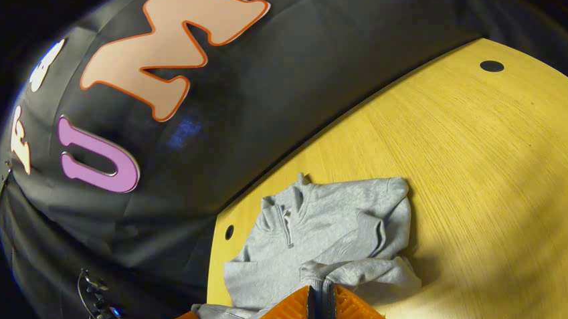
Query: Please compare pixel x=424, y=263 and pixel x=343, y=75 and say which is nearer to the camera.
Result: pixel x=424, y=263
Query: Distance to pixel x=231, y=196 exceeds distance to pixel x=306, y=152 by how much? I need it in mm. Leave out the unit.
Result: 137
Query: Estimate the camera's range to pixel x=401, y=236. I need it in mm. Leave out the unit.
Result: 221
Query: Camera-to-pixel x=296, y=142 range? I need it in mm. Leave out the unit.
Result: 569
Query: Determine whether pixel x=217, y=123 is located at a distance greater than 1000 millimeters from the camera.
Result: no
